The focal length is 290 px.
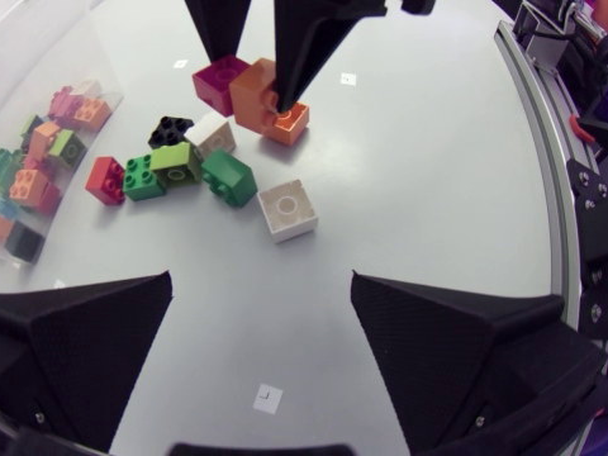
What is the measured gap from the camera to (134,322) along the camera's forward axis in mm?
71

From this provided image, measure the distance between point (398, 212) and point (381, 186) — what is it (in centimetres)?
2.4

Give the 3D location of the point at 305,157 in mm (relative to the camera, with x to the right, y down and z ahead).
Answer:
(2, -56, 224)

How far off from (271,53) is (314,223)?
0.687ft

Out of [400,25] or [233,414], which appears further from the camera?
[400,25]

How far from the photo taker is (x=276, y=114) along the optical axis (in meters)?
0.151

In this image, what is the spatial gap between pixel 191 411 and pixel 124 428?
0.063 m

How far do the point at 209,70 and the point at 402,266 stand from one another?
0.181 meters

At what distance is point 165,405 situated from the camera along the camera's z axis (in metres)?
0.155

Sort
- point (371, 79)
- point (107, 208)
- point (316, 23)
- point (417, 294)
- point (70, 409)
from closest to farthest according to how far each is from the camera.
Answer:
1. point (70, 409)
2. point (417, 294)
3. point (316, 23)
4. point (107, 208)
5. point (371, 79)

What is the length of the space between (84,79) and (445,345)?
1.058 feet

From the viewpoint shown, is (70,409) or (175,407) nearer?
(70,409)

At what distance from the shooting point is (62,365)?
3.8cm

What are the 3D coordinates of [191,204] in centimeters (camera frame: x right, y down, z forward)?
(-8.6, -1.8, 20.9)

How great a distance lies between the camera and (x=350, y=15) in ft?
0.293

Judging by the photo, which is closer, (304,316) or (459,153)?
(304,316)

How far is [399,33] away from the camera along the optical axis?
29.4cm

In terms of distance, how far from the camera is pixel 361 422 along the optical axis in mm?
155

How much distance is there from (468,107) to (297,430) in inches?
12.70

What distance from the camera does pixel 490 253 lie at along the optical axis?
194mm

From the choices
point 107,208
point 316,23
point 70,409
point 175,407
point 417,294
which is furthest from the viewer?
point 107,208

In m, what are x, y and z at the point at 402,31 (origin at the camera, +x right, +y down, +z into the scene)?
(0.141, -0.251, 0.298)

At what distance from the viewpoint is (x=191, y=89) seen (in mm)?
258
